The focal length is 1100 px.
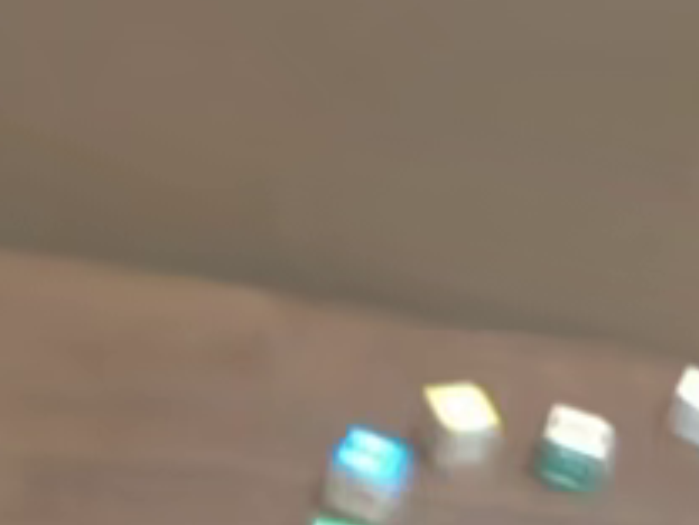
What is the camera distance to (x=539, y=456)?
1.948 feet

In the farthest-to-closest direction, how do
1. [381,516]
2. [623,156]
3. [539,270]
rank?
1. [539,270]
2. [623,156]
3. [381,516]

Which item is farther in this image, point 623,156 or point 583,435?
point 623,156

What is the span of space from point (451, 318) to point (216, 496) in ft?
0.728

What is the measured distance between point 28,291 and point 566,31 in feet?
1.160

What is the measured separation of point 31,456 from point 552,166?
0.335 metres

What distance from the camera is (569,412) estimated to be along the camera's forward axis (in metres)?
0.598

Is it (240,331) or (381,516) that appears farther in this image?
(240,331)

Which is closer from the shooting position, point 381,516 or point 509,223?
point 381,516

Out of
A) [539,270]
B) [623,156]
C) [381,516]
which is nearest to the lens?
[381,516]

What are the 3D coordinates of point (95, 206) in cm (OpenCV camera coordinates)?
(-16.1, -3.5, 72.3)

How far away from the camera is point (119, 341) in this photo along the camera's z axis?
649 millimetres

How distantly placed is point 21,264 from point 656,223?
1.298 ft

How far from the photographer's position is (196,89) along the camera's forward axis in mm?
666

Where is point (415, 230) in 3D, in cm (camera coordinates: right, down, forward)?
(4.3, -2.0, 69.4)

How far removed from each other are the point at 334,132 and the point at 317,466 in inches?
8.05

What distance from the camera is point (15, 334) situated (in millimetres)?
643

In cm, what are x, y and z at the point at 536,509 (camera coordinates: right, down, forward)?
(10.0, 13.2, 57.4)

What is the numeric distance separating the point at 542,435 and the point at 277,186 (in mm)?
225

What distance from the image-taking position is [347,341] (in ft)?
2.220

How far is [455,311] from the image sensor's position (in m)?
0.721

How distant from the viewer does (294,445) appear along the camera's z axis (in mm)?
593

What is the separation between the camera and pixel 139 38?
2.148 ft
